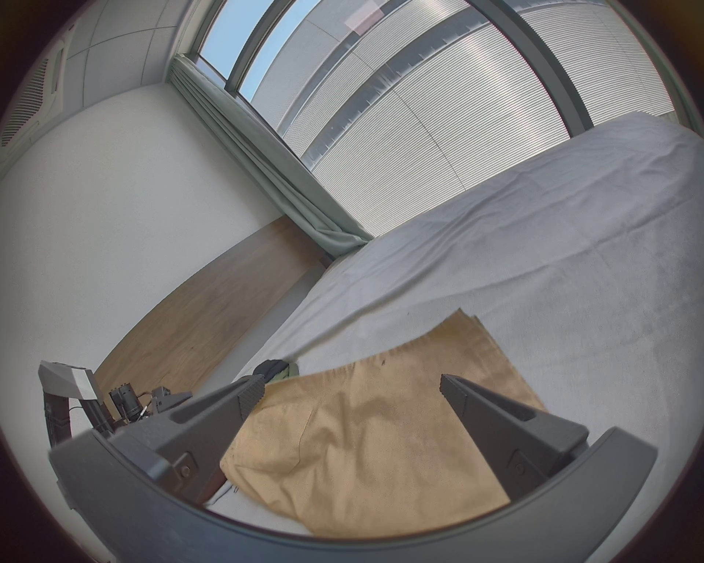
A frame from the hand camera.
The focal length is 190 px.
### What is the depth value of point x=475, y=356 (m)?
I'd estimate 0.182 metres.

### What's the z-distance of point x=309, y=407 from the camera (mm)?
Roughly 272 millimetres.

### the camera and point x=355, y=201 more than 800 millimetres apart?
yes

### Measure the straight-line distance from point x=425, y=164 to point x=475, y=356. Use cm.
roughly 94.5 centimetres

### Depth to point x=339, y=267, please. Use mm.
The depth is 1071 millimetres.

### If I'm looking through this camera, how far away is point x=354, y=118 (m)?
Somewhere near 0.813 metres.

